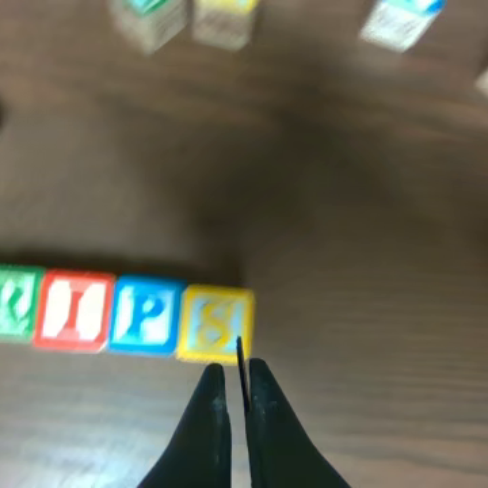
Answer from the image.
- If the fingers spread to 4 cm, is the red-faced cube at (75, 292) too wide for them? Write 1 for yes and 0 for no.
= 0
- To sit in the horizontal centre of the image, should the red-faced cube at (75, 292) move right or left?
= right
